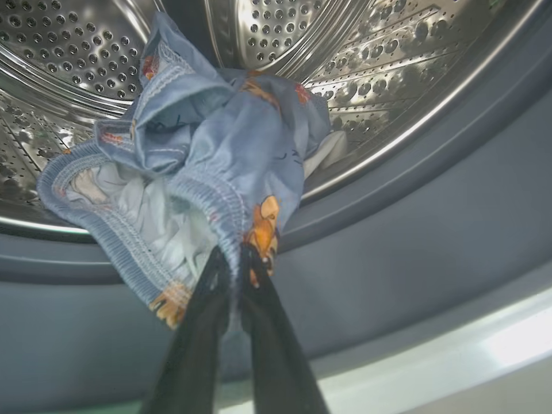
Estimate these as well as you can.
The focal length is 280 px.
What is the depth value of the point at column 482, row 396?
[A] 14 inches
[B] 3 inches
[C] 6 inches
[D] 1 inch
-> C
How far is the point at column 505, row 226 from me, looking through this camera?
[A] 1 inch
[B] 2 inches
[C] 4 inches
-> C
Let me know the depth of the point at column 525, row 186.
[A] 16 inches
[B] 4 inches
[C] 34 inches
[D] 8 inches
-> B
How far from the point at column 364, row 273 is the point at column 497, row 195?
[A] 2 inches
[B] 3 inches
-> A
